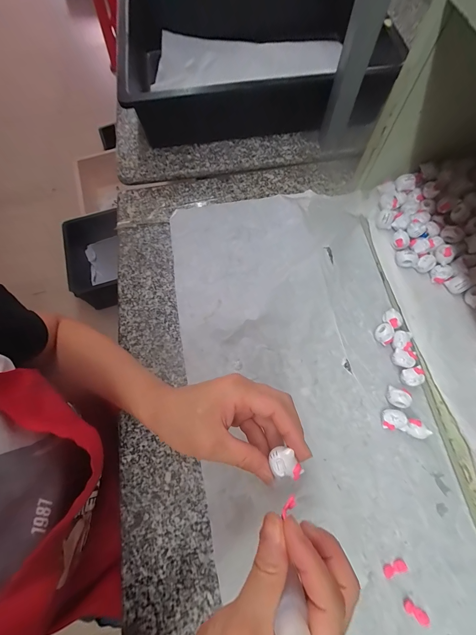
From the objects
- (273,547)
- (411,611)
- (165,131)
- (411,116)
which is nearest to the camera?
(273,547)

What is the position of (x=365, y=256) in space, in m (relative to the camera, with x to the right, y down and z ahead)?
(0.192, -0.092, 0.403)

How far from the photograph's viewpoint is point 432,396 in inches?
12.83

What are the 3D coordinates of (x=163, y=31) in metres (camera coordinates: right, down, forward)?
(-0.151, -0.579, 0.542)

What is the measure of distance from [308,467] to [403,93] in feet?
1.434

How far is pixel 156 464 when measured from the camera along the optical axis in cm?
31.7

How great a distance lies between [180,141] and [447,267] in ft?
1.559

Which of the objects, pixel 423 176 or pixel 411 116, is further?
pixel 423 176

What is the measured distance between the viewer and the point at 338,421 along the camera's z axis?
1.078ft

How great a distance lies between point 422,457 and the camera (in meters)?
0.309

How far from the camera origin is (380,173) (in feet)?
1.310

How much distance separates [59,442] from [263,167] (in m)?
0.488

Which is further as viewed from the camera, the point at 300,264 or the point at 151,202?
the point at 151,202

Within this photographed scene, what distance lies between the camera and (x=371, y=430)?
1.059ft

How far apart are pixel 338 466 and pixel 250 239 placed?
329 millimetres

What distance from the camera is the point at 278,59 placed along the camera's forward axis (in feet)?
1.848

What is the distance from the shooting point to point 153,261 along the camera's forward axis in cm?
41.4

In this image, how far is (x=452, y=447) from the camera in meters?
0.307

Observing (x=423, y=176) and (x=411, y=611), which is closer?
(x=411, y=611)

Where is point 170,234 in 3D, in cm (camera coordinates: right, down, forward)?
(-10.9, -13.4, 43.2)

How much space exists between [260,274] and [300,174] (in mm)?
217

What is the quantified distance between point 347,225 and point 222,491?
40.2 cm

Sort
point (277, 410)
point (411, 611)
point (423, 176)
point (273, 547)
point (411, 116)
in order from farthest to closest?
point (423, 176)
point (411, 116)
point (411, 611)
point (277, 410)
point (273, 547)
